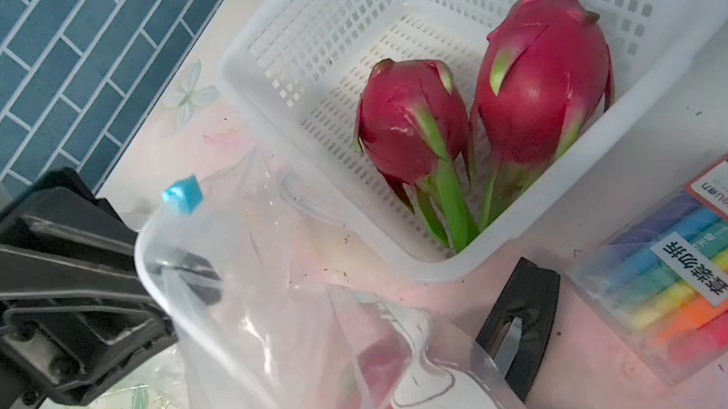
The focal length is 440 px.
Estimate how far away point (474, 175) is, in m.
0.35
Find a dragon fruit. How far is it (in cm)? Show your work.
Location: (411, 111)
Endpoints: (370, 158), (472, 151)
Size in the image = sqrt((472 - 370)**2 + (158 - 151)**2) = 102 px
Physical size ~ 8.3 cm
Depth = focal length * physical size / size in the image = 440 * 8.3 / 102 = 35.8 cm
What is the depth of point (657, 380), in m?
0.30
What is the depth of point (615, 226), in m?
0.34
